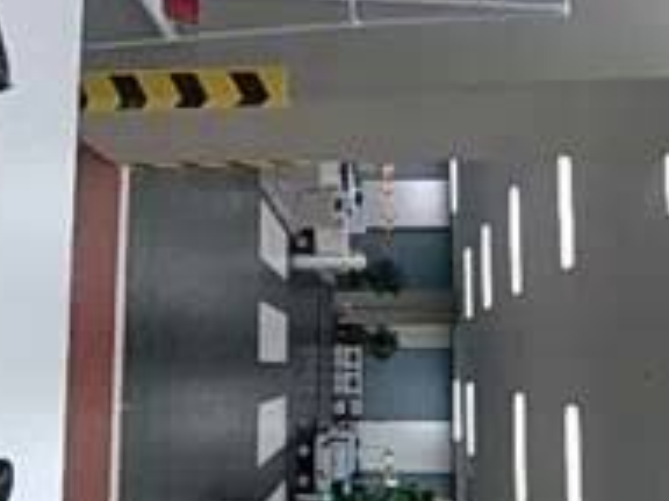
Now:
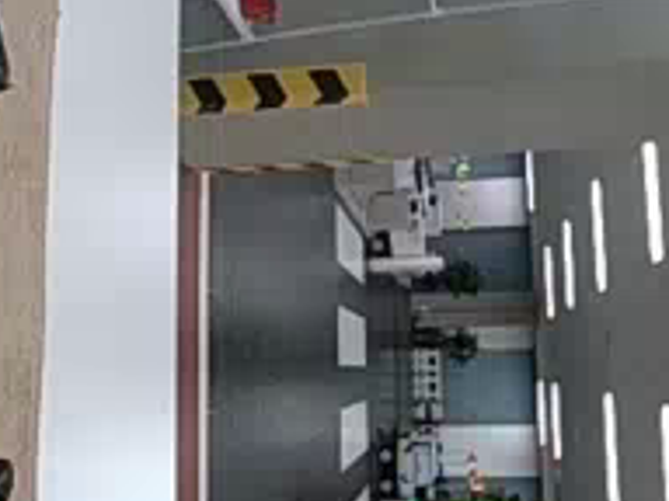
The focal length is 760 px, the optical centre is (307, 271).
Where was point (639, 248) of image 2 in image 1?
[551, 254]
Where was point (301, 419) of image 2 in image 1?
[218, 415]
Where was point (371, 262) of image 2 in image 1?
[294, 259]
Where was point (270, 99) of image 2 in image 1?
[191, 98]
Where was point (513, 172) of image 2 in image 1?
[438, 173]
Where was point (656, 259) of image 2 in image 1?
[567, 265]
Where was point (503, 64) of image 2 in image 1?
[419, 76]
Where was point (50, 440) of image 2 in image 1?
out of view
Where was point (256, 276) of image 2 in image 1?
[176, 271]
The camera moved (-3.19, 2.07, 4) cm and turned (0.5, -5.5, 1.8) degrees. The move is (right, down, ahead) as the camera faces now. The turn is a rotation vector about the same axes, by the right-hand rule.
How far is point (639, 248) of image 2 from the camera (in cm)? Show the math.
In image 1: (551, 254)
Lens distortion: small
Corrected for the turn = (551, 254) rotated by (-0.5, 5.5, -1.8) degrees = (634, 251)
Shift in x = 634 - 639 = -5 px, too small to triangulate
Estimated depth ≈ 686.5 cm
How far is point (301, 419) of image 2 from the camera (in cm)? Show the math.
In image 1: (218, 415)
Lens distortion: small
Corrected for the turn = (218, 415) rotated by (-0.5, 5.5, -1.8) degrees = (296, 423)
Shift in x = 296 - 301 = -5 px, too small to triangulate
Estimated depth ≈ 505.5 cm
